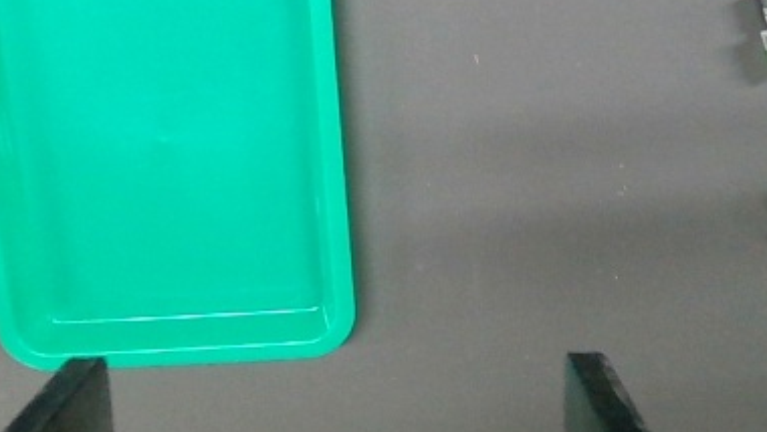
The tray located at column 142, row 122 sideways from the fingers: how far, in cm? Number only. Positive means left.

+16.9

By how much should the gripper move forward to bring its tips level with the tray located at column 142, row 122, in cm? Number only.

40.3

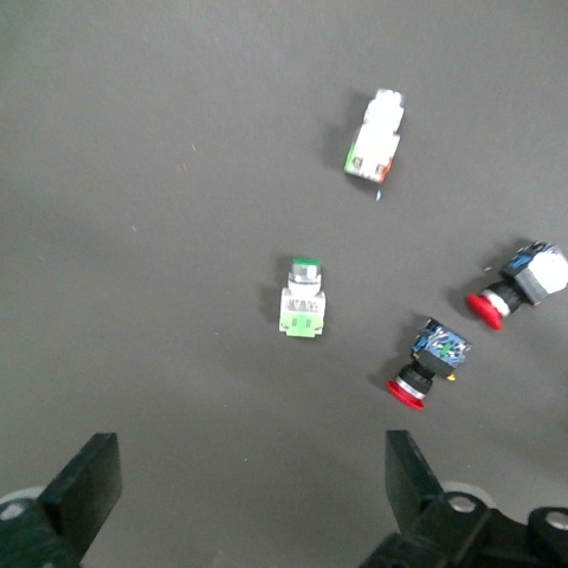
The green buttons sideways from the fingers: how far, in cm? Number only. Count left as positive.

-2.7

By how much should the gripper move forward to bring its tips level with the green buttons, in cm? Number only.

21.8

